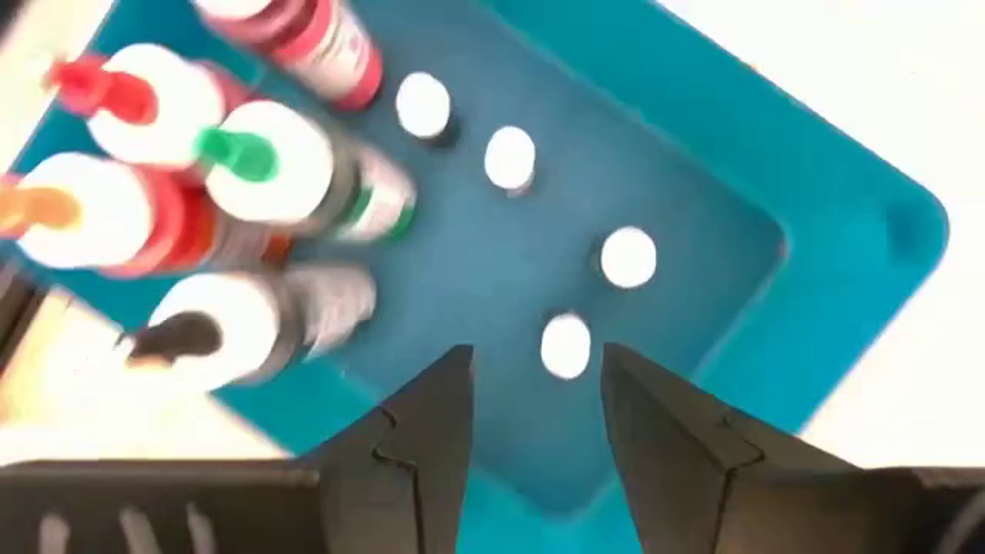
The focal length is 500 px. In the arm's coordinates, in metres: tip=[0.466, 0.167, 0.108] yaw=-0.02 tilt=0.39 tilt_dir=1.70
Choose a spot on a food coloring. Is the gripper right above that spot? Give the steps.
Food coloring: pixel (508, 159)
Going straight down, the gripper lands at: (536, 342)
Error right in the image ≈ -0.009 m
Error up in the image ≈ 0.062 m
Image right, in the arm's axes = (cos(yaw), sin(yaw)) = (cos(-0.02), sin(-0.02)) = (1.000, -0.020)
Image up, in the arm's axes = (-sin(yaw), cos(yaw)) = (0.020, 1.000)
Move = error right * image right + error up * image up = -0.009 * (1.000, -0.020) + 0.062 * (0.020, 1.000) = (-0.008, 0.062) m
Target = tip + move = (0.466, 0.167) + (-0.008, 0.062) = (0.458, 0.229) m
Length of the move = sqrt((-0.008)^2 + 0.062^2) = 0.063 m
Lined up (within 0.02 m)? 0.063 >= 0.02, so no
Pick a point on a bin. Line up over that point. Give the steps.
Bin: pixel (862, 270)
Going straight down, the gripper lands at: (536, 342)
Error right in the image ≈ 0.107 m
Error up in the image ≈ 0.025 m
Image right, in the arm's axes = (cos(yaw), sin(yaw)) = (cos(-0.02), sin(-0.02)) = (1.000, -0.020)
Image up, in the arm's axes = (-sin(yaw), cos(yaw)) = (0.020, 1.000)
Move = error right * image right + error up * image up = 0.107 * (1.000, -0.020) + 0.025 * (0.020, 1.000) = (0.107, 0.023) m
Target = tip + move = (0.466, 0.167) + (0.107, 0.023) = (0.573, 0.190) m
Length of the move = sqrt(0.107^2 + 0.023^2) = 0.109 m
Lined up before moving (within 0.02 m)? 0.109 >= 0.02, so no
